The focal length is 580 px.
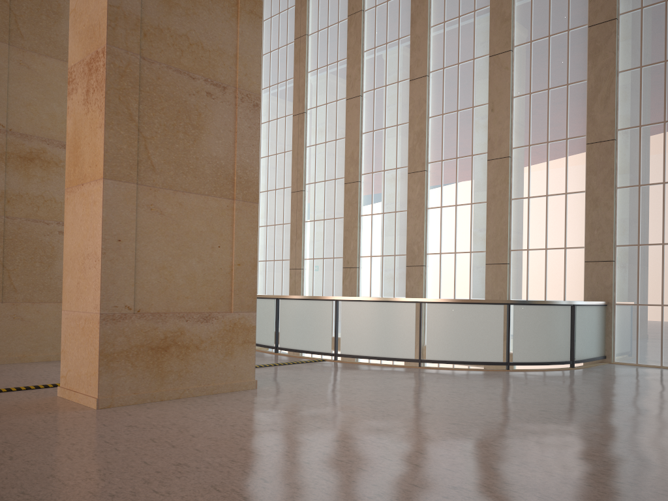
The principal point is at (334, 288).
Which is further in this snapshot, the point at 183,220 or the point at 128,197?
the point at 183,220

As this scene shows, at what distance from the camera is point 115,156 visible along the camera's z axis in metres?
8.96

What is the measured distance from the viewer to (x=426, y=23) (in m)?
21.3

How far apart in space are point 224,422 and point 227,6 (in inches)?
292

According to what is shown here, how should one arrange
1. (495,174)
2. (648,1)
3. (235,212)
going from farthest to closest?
(495,174), (648,1), (235,212)

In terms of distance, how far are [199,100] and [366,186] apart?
45.3 feet

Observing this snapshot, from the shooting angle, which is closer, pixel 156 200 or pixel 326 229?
pixel 156 200

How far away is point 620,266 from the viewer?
16.6m

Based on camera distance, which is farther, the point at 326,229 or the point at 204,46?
the point at 326,229

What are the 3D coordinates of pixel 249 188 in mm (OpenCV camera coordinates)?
(-1587, -1881, 10841)

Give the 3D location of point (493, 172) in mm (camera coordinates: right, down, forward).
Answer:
(5323, -3865, 19267)

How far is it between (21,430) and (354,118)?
19.2 metres

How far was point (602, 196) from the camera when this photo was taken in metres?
16.8

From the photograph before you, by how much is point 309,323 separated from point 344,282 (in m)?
7.66

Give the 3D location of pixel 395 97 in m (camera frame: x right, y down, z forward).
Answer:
(2.39, -7.41, 22.41)

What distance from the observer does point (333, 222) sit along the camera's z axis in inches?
969

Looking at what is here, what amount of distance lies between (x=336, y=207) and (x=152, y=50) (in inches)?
605

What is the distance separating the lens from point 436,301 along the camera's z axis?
1458cm

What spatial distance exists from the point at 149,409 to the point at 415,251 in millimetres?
14258

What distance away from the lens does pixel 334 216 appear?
24528 mm

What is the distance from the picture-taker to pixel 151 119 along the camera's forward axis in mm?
9425

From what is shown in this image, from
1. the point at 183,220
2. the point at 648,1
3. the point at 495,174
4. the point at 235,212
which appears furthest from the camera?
the point at 495,174

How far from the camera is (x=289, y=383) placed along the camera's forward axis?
11636 mm
